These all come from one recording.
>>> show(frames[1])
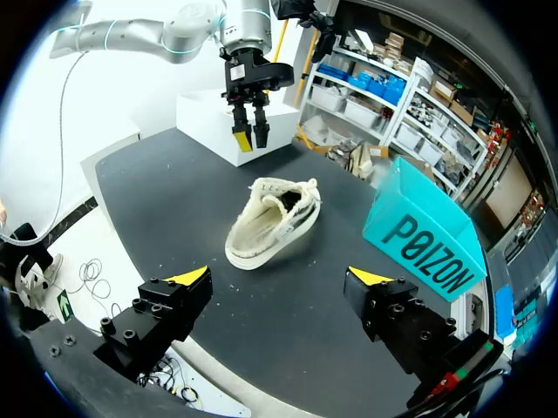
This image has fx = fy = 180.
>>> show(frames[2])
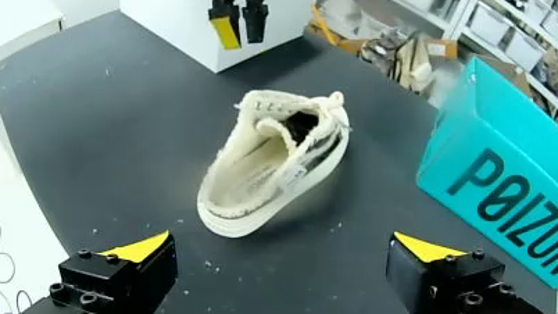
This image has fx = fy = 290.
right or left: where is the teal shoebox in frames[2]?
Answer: right
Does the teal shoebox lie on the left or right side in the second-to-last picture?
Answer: right
